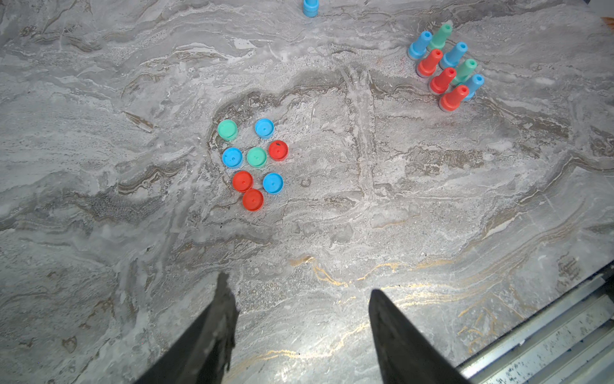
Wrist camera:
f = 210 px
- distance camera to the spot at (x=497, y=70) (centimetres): 35.3
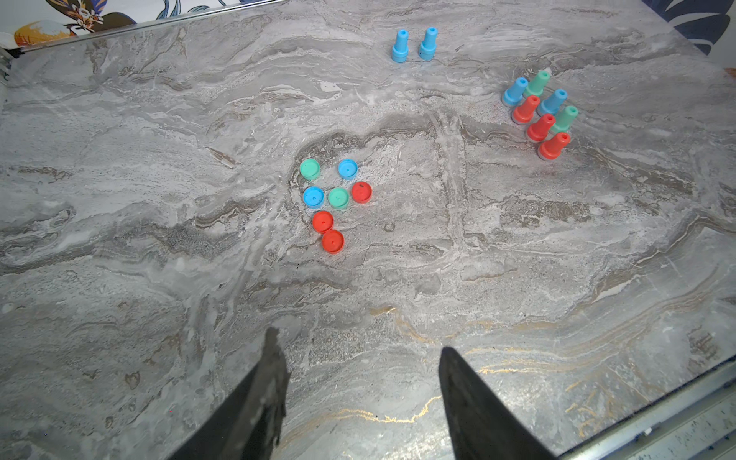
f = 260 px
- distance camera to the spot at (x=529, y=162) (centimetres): 35.8
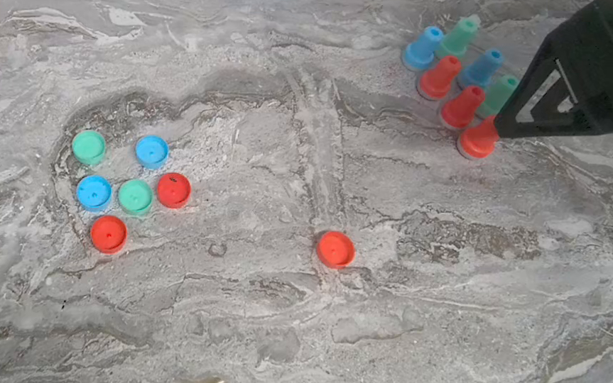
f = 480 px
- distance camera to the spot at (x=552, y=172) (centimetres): 49.5
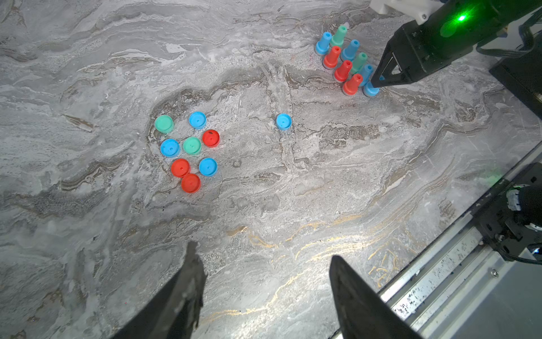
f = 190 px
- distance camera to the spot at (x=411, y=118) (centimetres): 35.9
